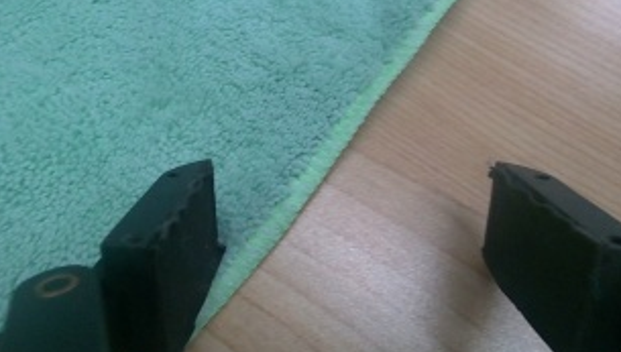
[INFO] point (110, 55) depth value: 11 cm.
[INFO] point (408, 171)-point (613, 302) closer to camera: Point (613, 302).
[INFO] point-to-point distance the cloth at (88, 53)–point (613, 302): 12 cm.
